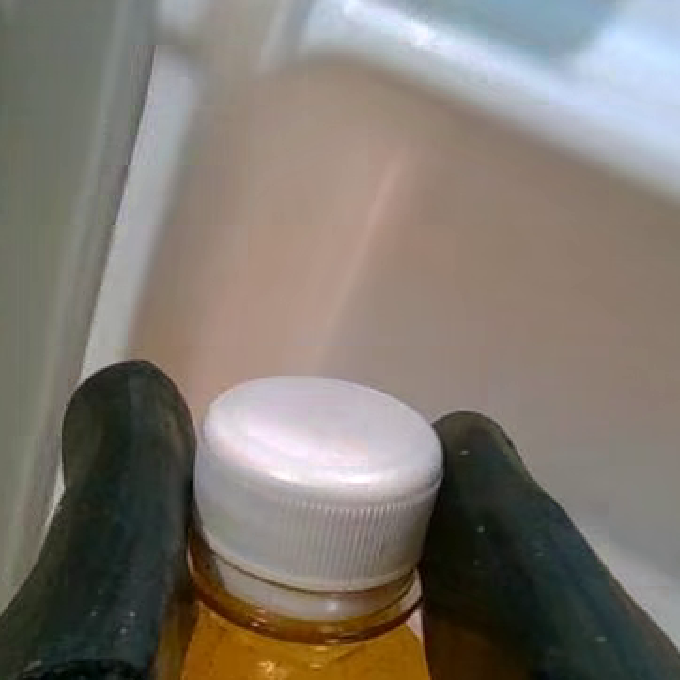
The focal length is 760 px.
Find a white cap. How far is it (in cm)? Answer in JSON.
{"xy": [316, 478], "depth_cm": 7.5}
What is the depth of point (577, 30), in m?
0.14
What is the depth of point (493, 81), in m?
0.13
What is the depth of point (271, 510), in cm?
7.5
